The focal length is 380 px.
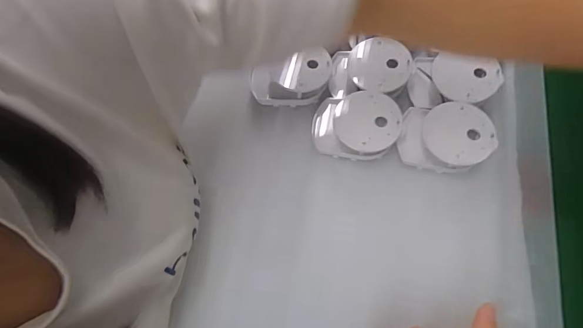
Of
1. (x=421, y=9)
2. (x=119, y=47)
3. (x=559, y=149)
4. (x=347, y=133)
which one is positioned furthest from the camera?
(x=559, y=149)

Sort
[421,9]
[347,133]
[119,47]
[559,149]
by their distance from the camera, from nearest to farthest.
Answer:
[119,47] → [421,9] → [347,133] → [559,149]

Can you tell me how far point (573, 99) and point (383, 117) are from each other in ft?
0.879

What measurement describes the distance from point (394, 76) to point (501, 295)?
0.724 feet

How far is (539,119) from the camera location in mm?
373

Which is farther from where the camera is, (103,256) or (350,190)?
(350,190)

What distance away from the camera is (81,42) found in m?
0.190

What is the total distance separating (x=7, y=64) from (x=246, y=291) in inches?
9.67

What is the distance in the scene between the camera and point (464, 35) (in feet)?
0.787

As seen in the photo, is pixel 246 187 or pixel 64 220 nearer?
pixel 64 220

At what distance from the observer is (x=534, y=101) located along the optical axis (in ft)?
1.224

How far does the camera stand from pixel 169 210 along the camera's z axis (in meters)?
0.277

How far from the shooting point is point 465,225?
35.2 cm

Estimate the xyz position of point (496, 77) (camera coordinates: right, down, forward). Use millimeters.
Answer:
(199, -84, 366)

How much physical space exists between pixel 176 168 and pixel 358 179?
0.587ft

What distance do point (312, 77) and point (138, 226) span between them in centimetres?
21.1

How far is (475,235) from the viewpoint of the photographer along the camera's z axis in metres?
0.348

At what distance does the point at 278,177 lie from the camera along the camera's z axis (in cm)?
37.2

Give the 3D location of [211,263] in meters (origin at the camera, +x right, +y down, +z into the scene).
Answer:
(-0.073, 0.090, 0.343)

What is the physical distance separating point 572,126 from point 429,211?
0.810 feet

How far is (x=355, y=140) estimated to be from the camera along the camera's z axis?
0.350 m

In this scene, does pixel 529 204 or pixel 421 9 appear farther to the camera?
pixel 529 204

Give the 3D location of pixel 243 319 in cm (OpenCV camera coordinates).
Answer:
(-4.1, 13.4, 32.6)
